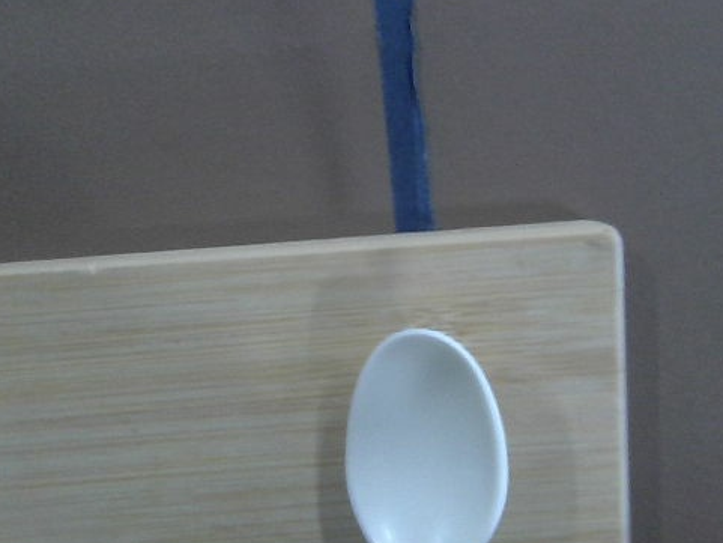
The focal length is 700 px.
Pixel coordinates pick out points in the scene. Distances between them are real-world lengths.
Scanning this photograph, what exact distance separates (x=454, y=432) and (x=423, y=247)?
0.041 m

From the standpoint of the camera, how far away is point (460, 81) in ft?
0.556

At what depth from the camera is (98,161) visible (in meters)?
0.171

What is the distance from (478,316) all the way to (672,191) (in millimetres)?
61

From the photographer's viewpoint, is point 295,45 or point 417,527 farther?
point 295,45

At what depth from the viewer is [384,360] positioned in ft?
0.498

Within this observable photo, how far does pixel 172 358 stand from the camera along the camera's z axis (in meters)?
0.159

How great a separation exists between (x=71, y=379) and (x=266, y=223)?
57 millimetres

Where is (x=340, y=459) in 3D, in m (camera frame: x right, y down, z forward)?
(-0.005, 0.043, 0.161)

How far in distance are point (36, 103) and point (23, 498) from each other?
0.305 ft

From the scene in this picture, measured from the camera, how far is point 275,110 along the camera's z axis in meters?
0.170

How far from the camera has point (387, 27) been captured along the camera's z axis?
16.8cm

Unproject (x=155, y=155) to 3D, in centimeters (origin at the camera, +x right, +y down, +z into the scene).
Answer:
(-5.0, -2.8, 17.1)

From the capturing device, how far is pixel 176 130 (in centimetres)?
17.1

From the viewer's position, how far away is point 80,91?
0.170 metres

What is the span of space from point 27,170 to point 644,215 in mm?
152

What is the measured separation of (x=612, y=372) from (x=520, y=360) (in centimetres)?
2.1

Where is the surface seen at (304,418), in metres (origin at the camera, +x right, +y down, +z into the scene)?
(-0.013, 0.033, 0.160)

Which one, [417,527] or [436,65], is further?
[436,65]

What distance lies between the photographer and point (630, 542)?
180mm
